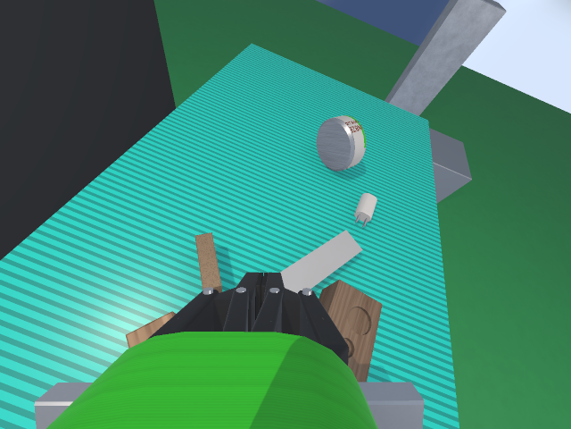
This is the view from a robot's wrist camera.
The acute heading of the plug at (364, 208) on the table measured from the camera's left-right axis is 63 degrees.
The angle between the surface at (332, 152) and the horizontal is 90 degrees.
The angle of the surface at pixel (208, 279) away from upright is 90 degrees.
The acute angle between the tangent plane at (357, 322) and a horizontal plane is 0 degrees.
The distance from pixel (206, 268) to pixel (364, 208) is 24.1 cm.
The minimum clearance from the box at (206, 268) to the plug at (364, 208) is 20.7 cm.
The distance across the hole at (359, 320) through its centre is 2.6 cm.
